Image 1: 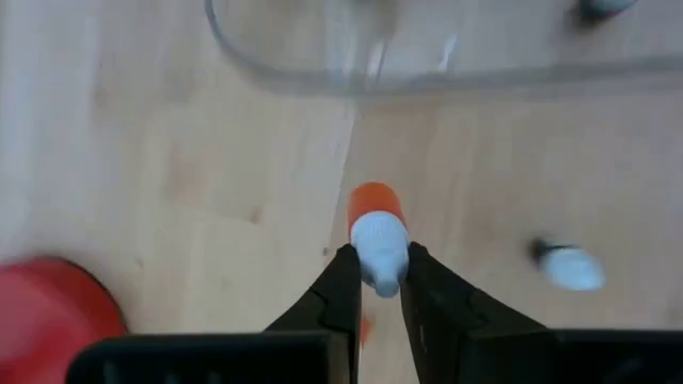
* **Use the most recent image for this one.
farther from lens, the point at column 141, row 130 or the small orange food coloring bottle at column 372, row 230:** point at column 141, row 130
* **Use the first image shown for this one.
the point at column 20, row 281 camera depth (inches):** 9.2
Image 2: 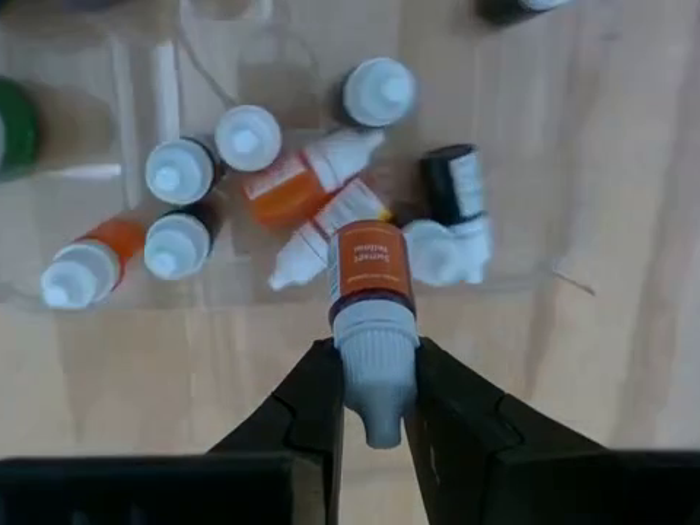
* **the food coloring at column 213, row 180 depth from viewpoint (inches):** 6.3
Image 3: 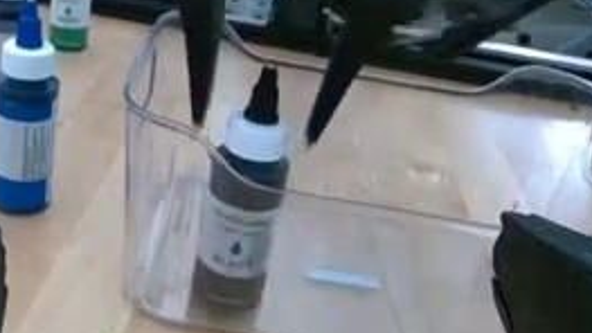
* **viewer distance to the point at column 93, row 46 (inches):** 25.2
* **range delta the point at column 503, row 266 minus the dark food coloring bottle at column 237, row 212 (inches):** -8.2
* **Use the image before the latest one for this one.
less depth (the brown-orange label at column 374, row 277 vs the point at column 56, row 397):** brown-orange label at column 374, row 277
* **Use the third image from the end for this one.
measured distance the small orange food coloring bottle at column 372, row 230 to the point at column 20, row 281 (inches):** 10.6
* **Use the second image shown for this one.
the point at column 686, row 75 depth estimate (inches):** 7.1
